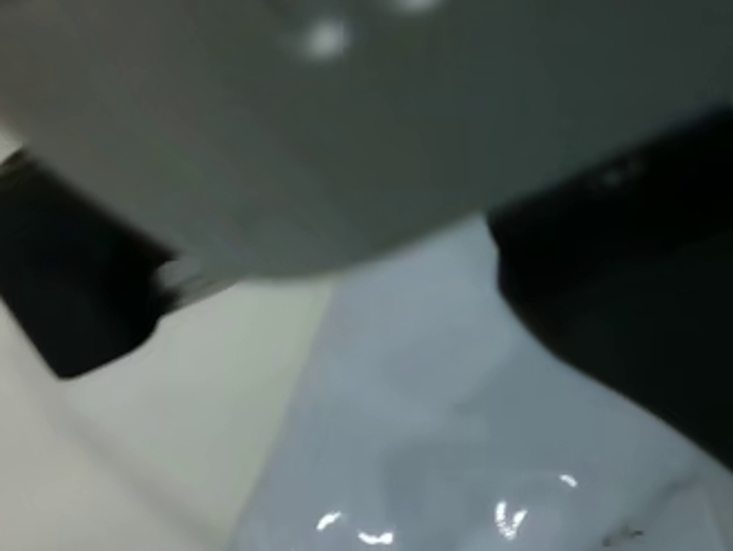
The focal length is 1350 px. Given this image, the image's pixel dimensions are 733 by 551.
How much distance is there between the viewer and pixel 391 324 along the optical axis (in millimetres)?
327

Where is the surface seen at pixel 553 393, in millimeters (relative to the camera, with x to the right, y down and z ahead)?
(43, 27, 309)

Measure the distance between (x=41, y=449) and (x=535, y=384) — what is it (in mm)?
122

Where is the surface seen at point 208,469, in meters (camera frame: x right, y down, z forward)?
(-0.038, 0.046, 0.324)

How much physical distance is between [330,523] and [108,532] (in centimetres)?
5.4

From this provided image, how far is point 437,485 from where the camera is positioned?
0.307 m

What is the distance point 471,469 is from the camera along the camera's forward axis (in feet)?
1.006

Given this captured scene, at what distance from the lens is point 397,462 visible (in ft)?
1.024

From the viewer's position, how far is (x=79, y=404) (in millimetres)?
339

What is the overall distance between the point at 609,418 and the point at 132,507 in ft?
0.376

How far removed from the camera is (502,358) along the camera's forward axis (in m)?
0.316

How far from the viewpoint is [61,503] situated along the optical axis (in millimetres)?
329

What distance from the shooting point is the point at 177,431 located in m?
0.329

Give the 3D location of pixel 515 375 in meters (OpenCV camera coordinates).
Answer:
(0.035, 0.023, 0.313)

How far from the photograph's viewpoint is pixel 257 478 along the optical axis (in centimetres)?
32.0
